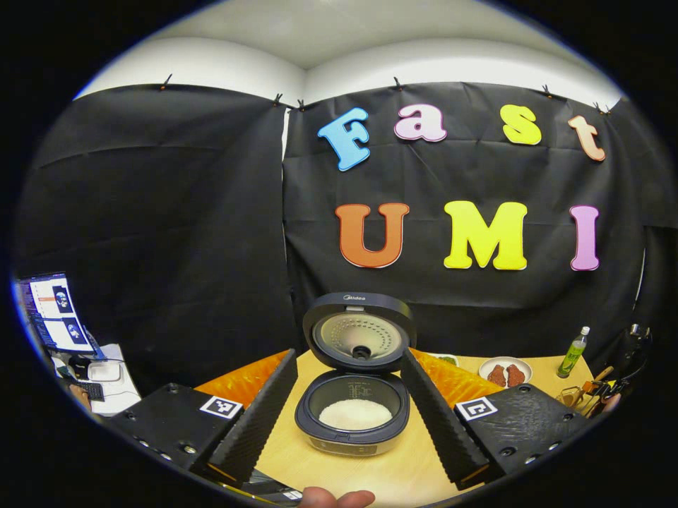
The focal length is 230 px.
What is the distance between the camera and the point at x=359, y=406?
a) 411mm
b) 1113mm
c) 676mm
a) 411mm
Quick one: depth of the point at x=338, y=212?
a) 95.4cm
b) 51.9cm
a) 95.4cm
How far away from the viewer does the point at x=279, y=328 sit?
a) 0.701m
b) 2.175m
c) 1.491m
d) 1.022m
d) 1.022m
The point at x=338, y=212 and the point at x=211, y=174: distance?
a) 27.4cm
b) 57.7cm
b) 57.7cm
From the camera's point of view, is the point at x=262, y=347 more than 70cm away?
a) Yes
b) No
a) Yes
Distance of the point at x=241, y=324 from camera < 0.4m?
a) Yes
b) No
b) No
